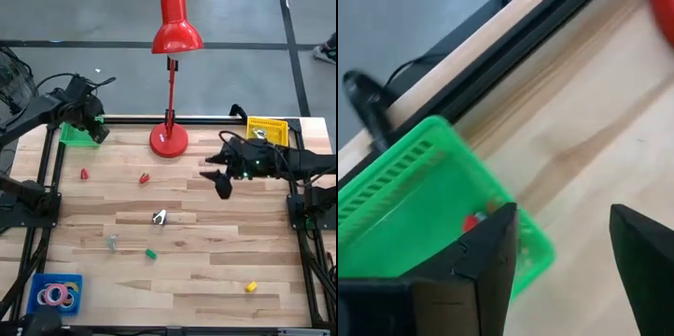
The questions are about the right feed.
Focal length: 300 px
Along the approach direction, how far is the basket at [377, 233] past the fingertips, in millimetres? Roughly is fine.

99 millimeters

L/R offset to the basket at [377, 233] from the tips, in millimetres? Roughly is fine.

left: 131 millimeters

